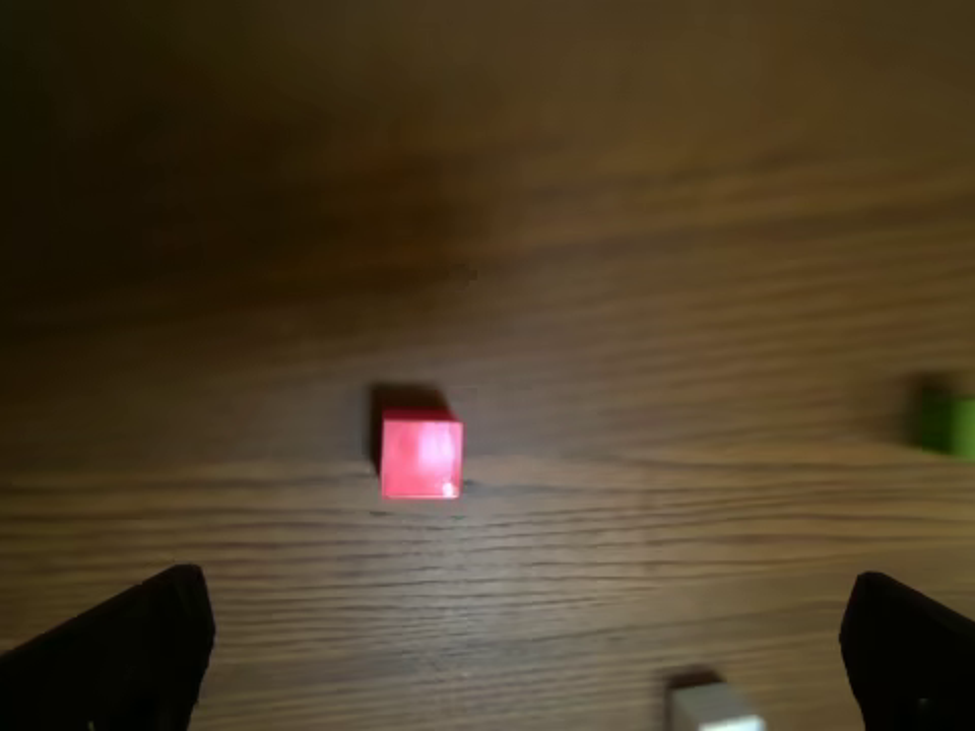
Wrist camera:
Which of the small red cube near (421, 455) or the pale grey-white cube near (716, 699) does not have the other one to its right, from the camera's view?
the pale grey-white cube
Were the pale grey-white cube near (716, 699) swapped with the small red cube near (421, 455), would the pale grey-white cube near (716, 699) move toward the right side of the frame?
no
